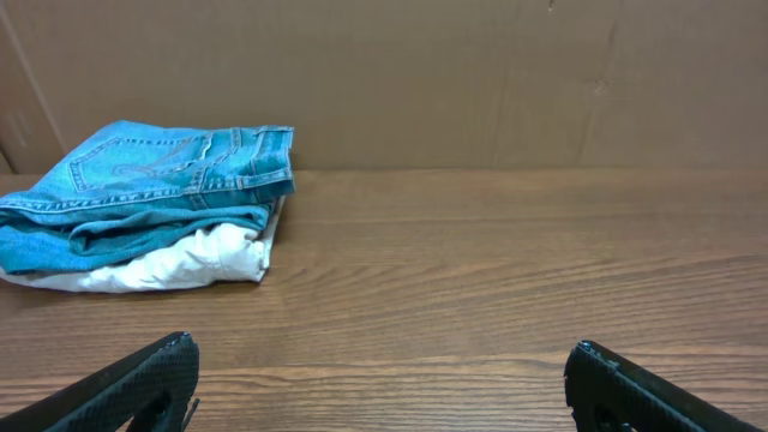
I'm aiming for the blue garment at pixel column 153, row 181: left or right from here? left
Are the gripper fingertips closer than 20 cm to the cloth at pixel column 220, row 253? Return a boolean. false
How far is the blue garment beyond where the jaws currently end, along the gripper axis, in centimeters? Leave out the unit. 29.2
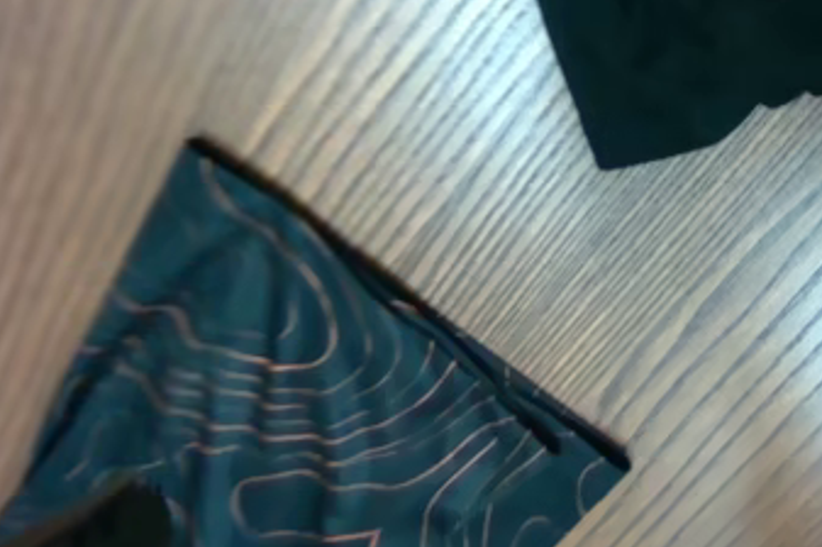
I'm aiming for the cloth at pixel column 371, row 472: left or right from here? left
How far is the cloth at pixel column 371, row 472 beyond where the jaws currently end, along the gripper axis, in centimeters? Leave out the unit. 18.6
